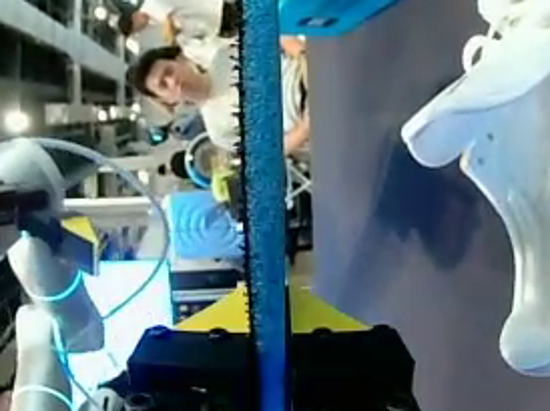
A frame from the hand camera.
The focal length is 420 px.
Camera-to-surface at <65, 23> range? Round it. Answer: Around 692 cm
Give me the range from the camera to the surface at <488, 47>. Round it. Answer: Around 20 cm
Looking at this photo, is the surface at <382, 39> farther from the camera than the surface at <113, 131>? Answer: No
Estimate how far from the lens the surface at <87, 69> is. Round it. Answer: Around 722 cm
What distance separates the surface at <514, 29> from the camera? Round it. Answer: Around 17 cm
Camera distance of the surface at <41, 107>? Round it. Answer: Around 689 cm
